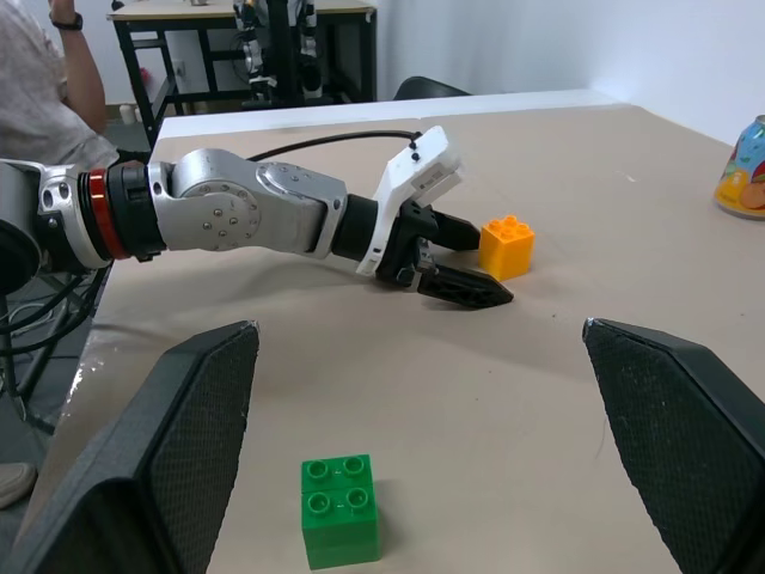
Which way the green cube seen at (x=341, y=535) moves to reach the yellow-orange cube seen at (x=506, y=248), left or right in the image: right.
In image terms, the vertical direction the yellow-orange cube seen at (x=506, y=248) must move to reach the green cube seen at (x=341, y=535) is down.
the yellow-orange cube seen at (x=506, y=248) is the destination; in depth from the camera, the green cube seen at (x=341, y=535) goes farther
